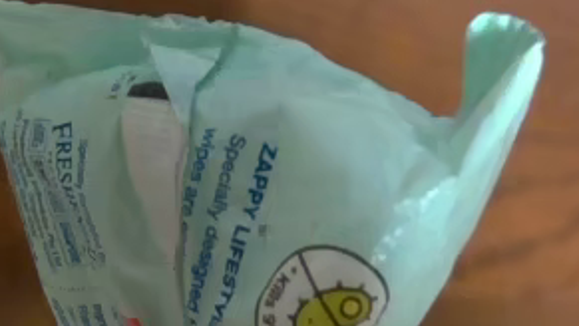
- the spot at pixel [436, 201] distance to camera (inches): 3
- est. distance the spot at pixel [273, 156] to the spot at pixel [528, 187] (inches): 9
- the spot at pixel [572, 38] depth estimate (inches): 12
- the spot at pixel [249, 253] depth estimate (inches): 3
